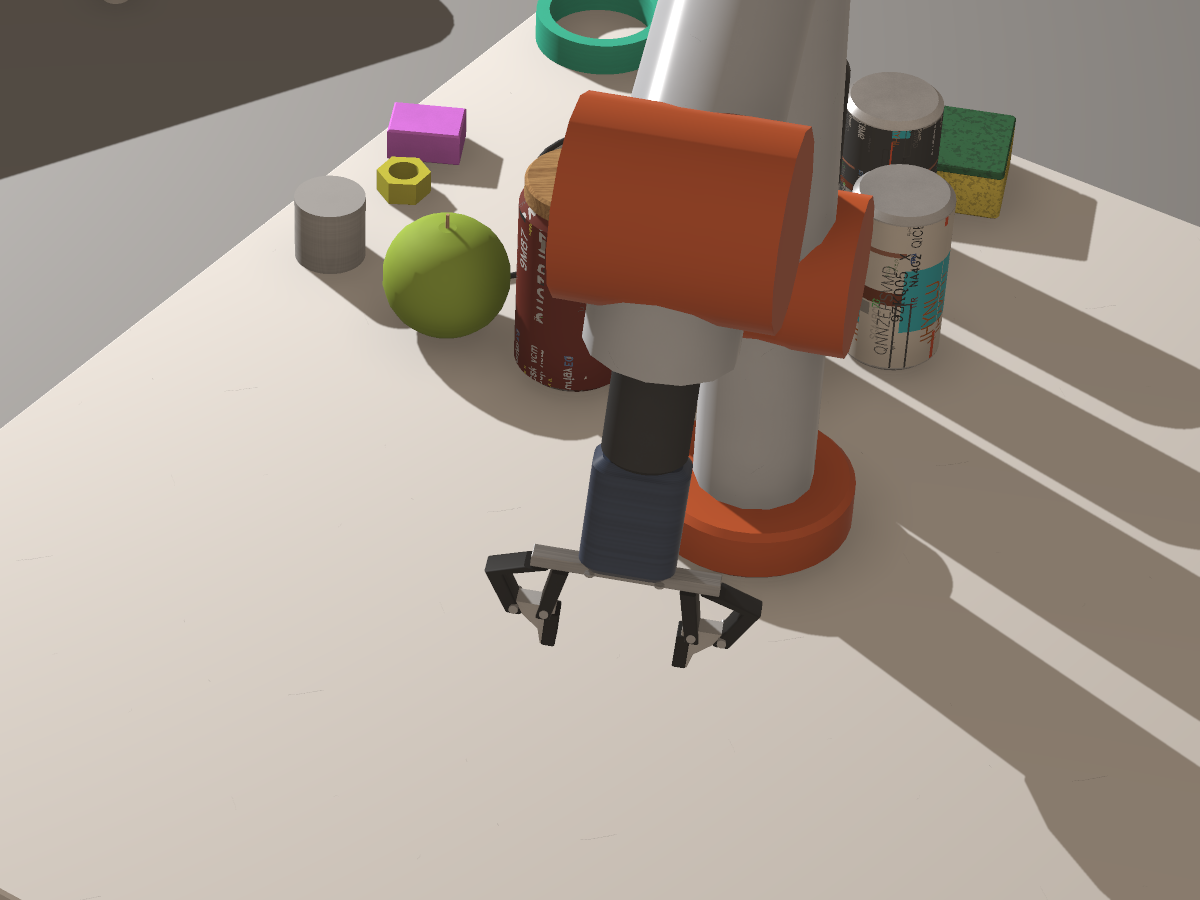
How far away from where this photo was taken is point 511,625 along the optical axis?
2.249 meters

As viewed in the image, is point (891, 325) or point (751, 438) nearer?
point (751, 438)

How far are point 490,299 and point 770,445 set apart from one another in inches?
10.24

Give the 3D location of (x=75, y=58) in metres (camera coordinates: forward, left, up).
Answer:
(3.789, 0.524, 0.391)

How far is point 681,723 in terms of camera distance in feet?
7.184

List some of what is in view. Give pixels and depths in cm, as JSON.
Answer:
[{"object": "cylinder", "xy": [330, 224], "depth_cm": 248.7}]

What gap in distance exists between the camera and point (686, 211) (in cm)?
168.1

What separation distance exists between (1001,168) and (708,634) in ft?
2.678

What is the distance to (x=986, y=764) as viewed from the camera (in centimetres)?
217.3

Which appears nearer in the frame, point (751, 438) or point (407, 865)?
point (407, 865)

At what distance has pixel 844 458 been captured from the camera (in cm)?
232.8

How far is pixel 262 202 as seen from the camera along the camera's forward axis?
3611 mm

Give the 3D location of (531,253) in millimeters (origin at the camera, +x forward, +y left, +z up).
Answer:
(2366, 43, 123)

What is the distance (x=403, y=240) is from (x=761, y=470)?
312mm

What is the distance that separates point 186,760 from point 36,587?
17.6 cm

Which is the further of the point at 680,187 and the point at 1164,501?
the point at 1164,501

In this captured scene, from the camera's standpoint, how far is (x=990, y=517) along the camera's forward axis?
2345mm

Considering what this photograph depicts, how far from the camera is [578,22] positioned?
276.2 centimetres
